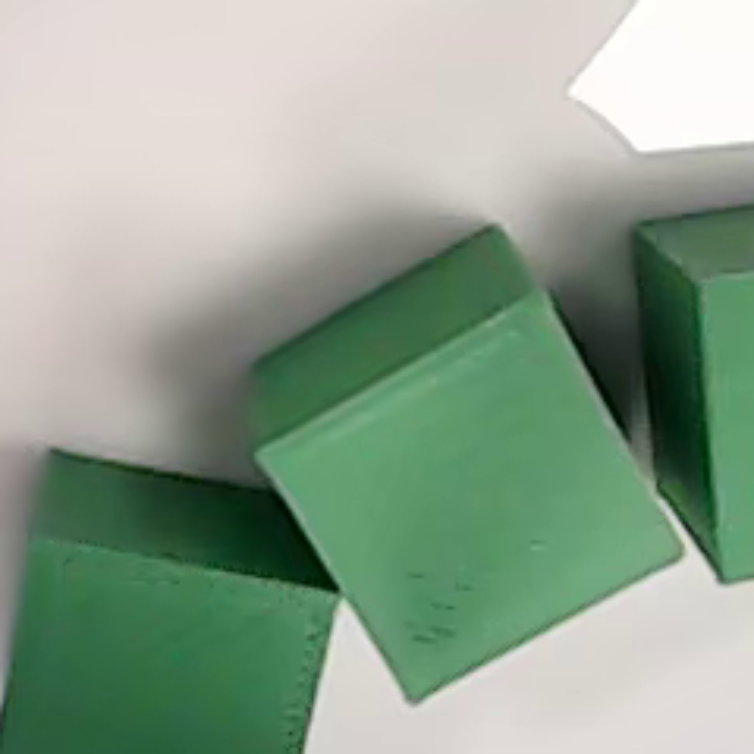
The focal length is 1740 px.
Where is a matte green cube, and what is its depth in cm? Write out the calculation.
Position in the image: (438, 438)
Edge pixels: (311, 542), (592, 388)
Apparent size = √((592 − 311)² + (542 − 388)²) = 320 px
Actual size ≈ 2.1 cm
Depth = focal length × actual size ÷ apparent size = 1740 × 2.1 ÷ 320 = 11.4 cm
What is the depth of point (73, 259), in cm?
12.3
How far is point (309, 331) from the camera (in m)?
0.12
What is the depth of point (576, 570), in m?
0.11
